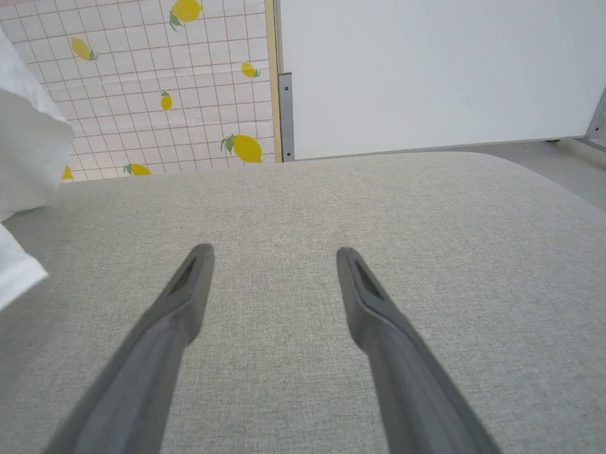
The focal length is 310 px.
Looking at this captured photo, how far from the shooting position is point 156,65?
743mm

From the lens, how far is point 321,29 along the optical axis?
0.910 m

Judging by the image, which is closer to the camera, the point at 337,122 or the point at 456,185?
the point at 456,185

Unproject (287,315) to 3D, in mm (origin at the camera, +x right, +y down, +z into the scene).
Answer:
(-10, 59, 208)

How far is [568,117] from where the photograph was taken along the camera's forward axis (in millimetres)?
1170

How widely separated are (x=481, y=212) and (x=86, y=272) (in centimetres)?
36.4

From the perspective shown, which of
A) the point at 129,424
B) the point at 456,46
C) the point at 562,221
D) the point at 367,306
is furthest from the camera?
the point at 456,46

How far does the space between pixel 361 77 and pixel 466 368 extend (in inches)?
38.81

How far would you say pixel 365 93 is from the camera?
103.0 centimetres

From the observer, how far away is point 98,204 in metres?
0.329

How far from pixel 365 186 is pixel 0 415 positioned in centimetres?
35.4

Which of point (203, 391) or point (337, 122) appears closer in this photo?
point (203, 391)

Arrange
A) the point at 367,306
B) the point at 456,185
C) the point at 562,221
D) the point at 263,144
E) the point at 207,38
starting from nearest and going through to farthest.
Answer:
the point at 367,306 < the point at 562,221 < the point at 456,185 < the point at 207,38 < the point at 263,144

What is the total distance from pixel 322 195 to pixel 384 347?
276 mm

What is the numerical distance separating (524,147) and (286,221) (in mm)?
1345

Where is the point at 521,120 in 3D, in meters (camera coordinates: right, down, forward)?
(0.751, -0.369, 1.155)

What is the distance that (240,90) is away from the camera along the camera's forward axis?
807 mm

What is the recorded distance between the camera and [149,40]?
711 mm

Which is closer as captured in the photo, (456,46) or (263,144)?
(263,144)

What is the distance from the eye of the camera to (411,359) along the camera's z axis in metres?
0.071

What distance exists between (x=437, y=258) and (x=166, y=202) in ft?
0.886

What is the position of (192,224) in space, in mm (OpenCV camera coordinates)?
(-105, -2, 290)

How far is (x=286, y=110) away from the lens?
1017mm
